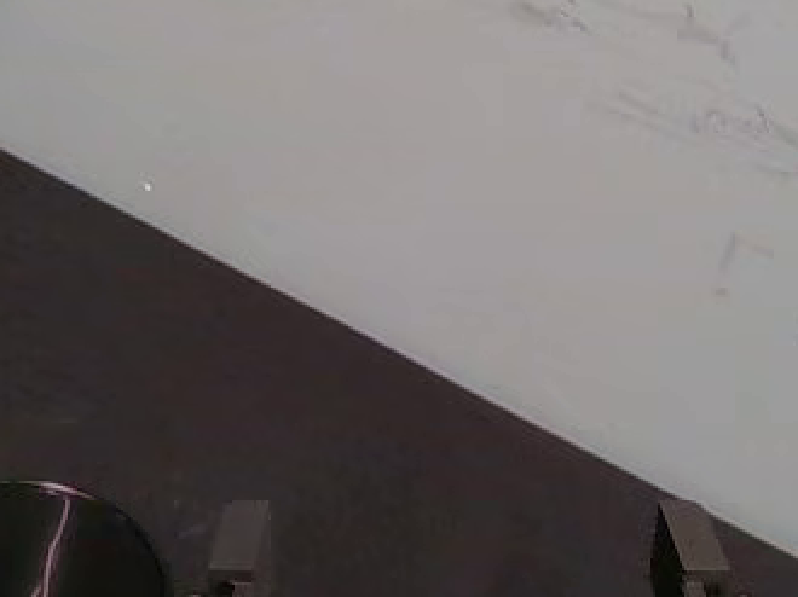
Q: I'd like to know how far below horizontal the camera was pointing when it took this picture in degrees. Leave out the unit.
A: 29
